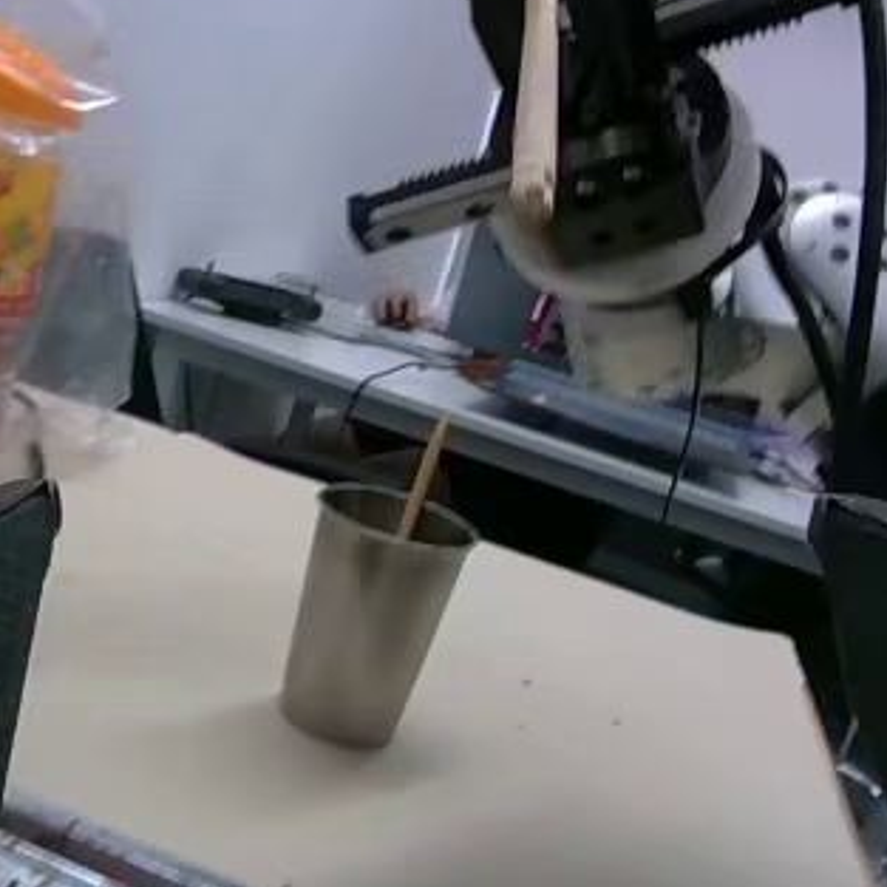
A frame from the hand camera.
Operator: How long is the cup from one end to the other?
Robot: 9.4 cm.
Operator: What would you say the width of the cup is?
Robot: 5.0 cm.
